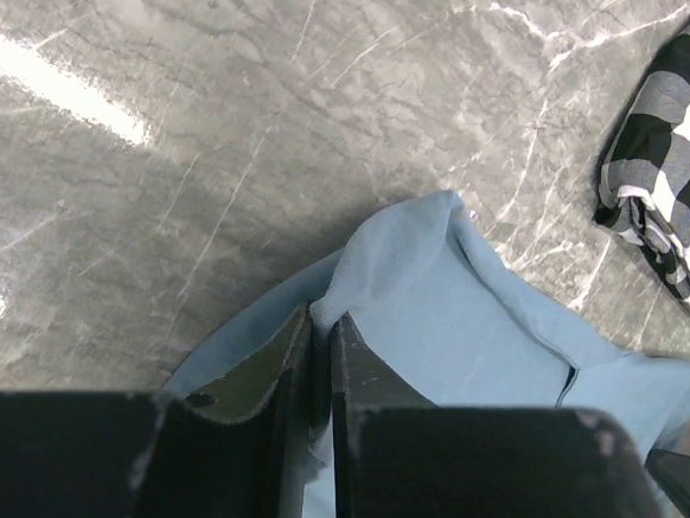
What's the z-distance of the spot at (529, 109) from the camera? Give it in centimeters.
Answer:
Estimated at 29.8 centimeters.
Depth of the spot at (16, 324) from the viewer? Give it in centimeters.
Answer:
The depth is 18.1 centimeters.
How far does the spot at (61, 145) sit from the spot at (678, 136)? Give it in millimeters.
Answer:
Looks like 382 millimeters.
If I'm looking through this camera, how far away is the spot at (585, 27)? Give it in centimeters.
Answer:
The depth is 30.8 centimeters.
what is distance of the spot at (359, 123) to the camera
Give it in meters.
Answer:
Somewhere near 0.239 meters.
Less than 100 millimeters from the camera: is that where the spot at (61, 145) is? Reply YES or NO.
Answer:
NO.
